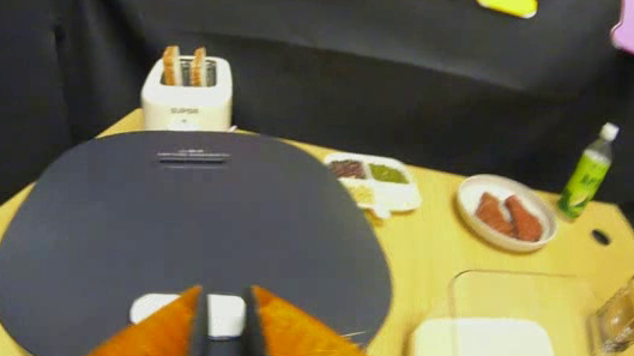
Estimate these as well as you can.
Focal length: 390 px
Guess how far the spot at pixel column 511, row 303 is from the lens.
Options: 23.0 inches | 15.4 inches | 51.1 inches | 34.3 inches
15.4 inches
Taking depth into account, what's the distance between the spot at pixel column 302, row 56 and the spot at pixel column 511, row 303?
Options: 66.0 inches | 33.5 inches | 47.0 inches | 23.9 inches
23.9 inches
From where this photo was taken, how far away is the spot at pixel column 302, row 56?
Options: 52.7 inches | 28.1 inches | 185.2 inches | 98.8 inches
28.1 inches
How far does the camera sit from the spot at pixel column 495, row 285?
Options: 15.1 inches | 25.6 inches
15.1 inches
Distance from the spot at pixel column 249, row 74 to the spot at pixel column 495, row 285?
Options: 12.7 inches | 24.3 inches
24.3 inches
